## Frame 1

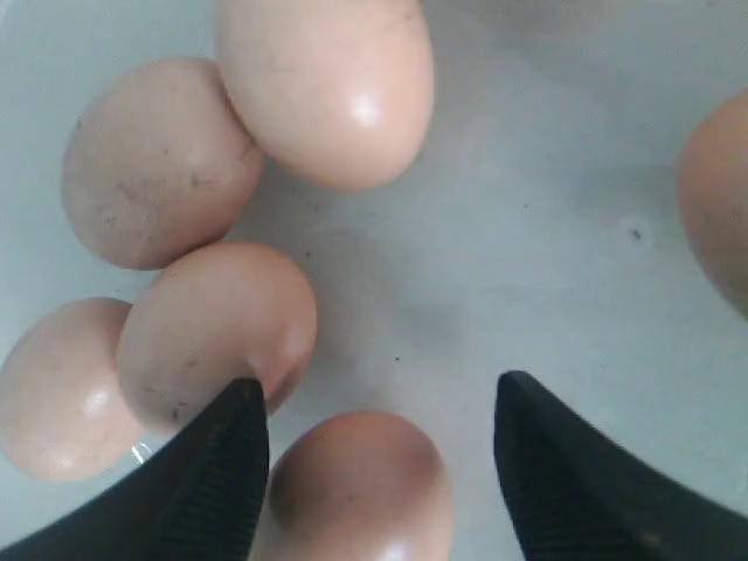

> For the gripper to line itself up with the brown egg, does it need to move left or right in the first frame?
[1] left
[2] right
[1]
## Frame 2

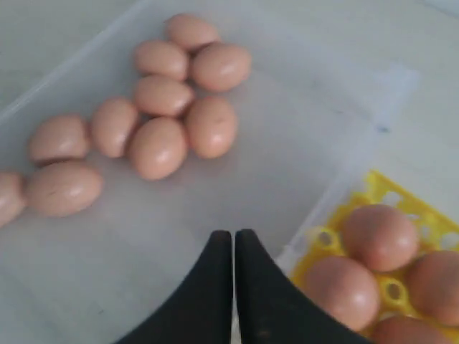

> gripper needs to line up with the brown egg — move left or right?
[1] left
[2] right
[1]
